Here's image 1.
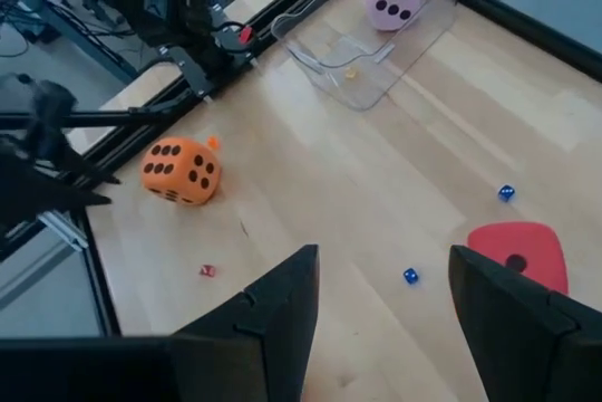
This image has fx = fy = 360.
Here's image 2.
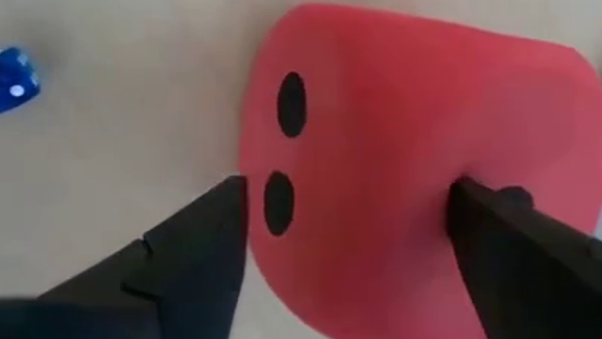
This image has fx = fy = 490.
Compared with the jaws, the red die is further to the right in the image.
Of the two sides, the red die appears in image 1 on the right.
